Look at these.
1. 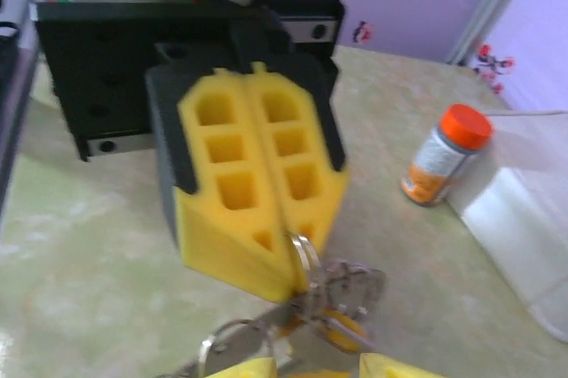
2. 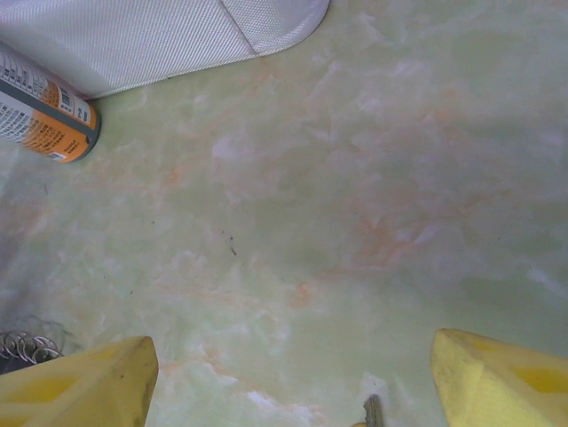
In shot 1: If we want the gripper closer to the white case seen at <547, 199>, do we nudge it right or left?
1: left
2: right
2
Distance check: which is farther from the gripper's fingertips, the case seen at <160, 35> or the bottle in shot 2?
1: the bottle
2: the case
1
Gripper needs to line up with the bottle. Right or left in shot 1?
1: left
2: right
2
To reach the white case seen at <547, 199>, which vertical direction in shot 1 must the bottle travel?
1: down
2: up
1
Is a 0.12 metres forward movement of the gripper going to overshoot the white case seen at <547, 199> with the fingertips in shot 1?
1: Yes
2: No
2
